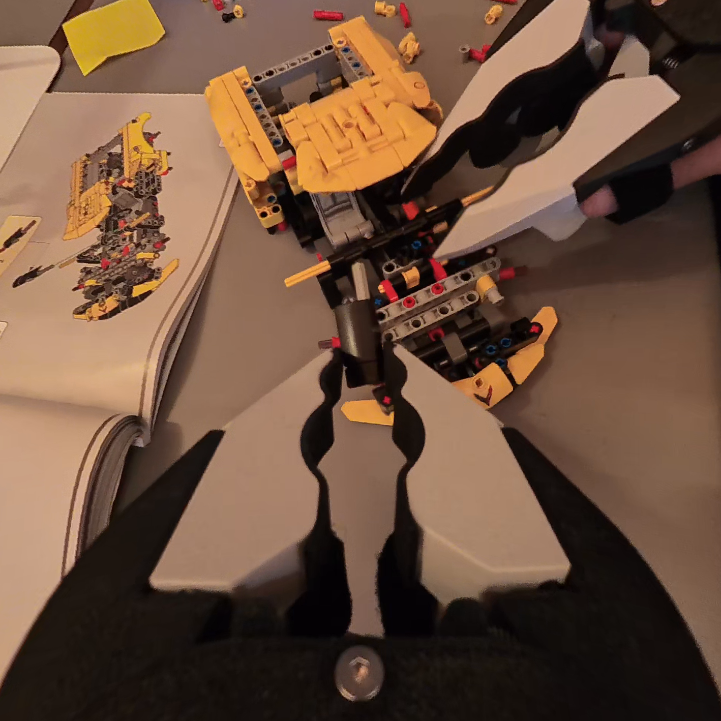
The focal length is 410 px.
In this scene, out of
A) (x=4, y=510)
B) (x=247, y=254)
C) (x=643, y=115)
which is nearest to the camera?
(x=643, y=115)

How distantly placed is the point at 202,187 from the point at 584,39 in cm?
23.5

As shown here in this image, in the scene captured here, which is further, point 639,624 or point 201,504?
point 201,504

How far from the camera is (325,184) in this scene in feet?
0.635

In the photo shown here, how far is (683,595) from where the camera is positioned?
0.167 meters

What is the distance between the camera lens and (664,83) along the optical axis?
14.9cm

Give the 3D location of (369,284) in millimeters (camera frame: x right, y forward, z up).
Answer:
(5, 219, 39)

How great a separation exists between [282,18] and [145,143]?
6.26 inches

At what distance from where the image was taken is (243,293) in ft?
0.850

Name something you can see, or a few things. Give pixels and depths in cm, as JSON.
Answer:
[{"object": "table", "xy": [594, 428], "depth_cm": 19.9}, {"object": "open book", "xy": [55, 243], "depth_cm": 29.0}]

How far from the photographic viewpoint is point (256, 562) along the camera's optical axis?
0.211 feet

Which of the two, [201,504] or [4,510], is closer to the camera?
[201,504]

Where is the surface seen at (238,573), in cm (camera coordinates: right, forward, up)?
(-1.9, 6.3, -3.4)

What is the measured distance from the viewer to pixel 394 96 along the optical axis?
0.211 meters

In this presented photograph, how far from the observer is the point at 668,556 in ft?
0.568

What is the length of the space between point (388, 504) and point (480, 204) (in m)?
0.145

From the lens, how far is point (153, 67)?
35.7 centimetres

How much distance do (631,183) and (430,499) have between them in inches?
6.54
